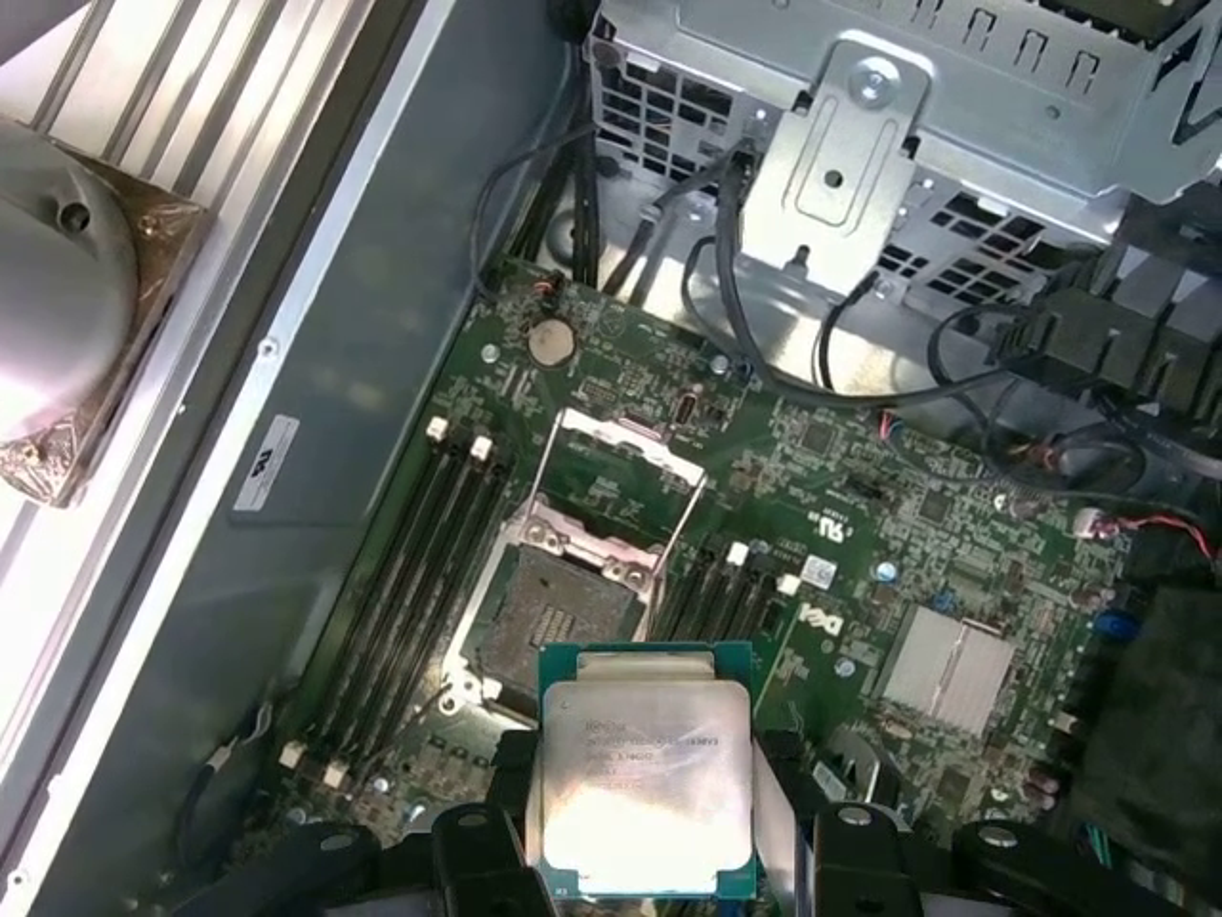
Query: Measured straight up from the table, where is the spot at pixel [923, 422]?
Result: 0.0 centimeters.
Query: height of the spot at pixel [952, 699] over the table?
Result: 2.4 centimeters.
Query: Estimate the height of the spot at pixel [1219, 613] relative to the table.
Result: 6.8 centimeters.
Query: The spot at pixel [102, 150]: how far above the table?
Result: 0.0 centimeters.
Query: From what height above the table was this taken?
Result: 34.7 centimeters.
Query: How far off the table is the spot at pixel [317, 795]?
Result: 2.3 centimeters.
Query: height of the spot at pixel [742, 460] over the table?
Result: 1.6 centimeters.
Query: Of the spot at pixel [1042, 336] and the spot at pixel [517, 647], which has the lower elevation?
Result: The spot at pixel [517, 647].
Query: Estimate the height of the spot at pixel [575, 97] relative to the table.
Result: 2.0 centimeters.
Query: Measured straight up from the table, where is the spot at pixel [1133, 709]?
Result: 5.3 centimeters.
